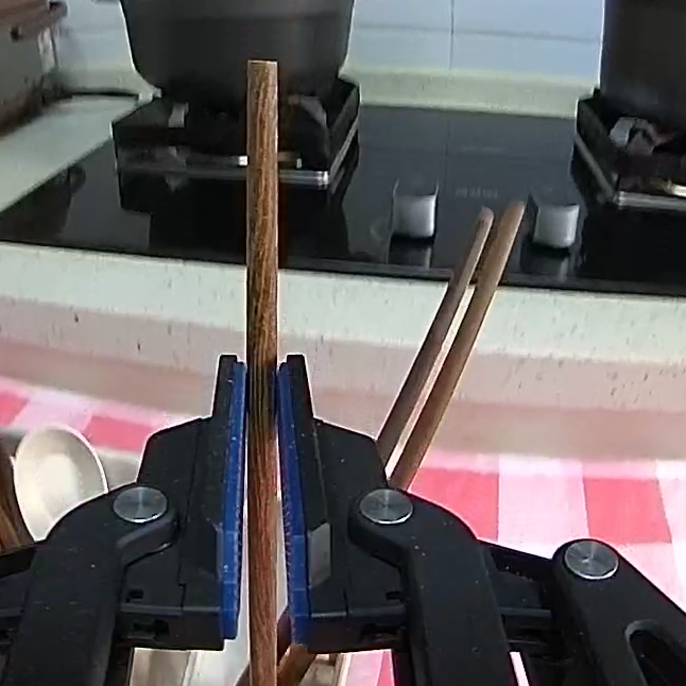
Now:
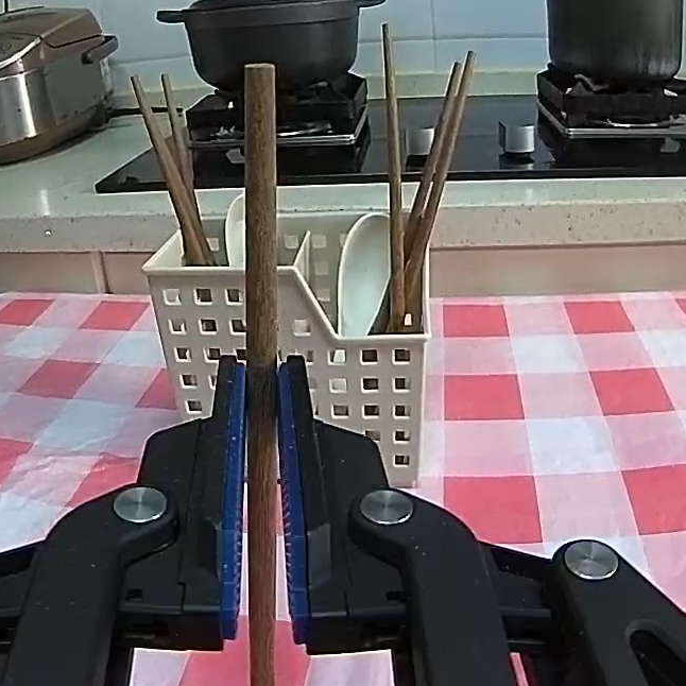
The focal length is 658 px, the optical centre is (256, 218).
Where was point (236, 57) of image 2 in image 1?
[185, 57]
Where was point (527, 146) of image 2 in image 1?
[564, 237]
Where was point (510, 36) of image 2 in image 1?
[548, 38]
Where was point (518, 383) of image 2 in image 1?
hidden
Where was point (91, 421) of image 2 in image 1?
out of view
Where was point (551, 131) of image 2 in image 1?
[589, 182]
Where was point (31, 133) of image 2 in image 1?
out of view
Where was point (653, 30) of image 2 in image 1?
out of view
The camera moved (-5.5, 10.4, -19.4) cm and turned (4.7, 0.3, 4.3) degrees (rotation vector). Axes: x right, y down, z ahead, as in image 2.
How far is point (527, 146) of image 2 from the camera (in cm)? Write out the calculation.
In image 1: (564, 237)
Lens distortion: too large to triangulate
Depth by eye ≈ 62.2 cm
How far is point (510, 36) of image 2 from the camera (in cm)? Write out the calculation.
In image 1: (548, 38)
Lens distortion: too large to triangulate
Depth by eye ≈ 103.8 cm
